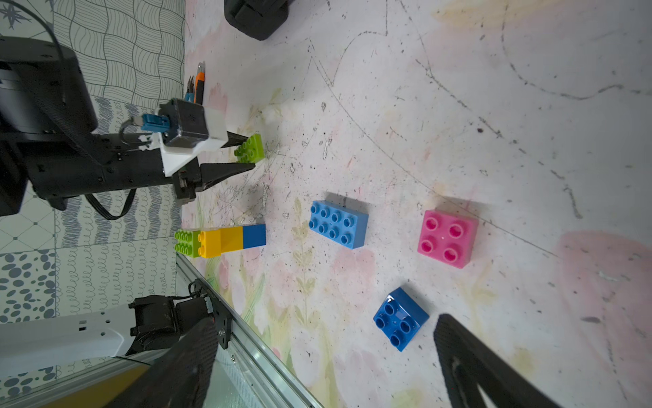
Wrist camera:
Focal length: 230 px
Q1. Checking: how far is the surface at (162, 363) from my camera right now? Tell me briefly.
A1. About 7.0 cm from the camera.

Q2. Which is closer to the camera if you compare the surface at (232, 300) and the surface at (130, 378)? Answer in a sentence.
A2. The surface at (232, 300) is closer.

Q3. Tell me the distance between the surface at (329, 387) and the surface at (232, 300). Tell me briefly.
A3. Around 26.5 cm, point to point.

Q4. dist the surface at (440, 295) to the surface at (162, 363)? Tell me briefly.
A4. About 18.6 cm.

